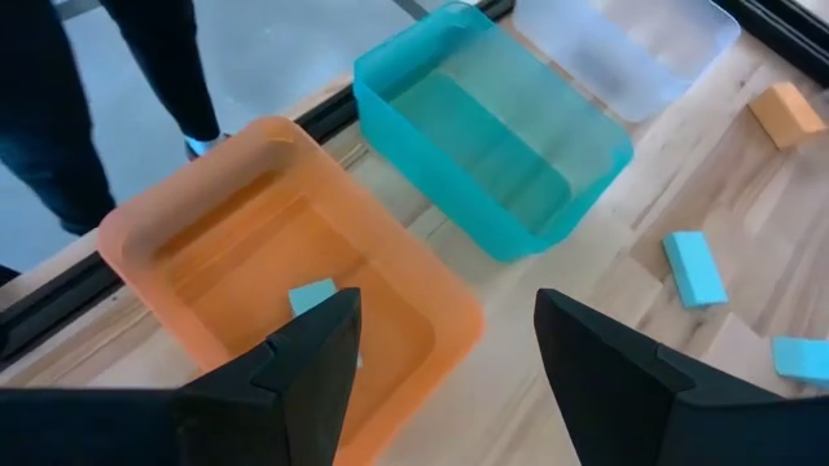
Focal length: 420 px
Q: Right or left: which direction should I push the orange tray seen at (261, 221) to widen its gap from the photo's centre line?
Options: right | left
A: left
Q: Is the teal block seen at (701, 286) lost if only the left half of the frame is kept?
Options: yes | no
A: yes
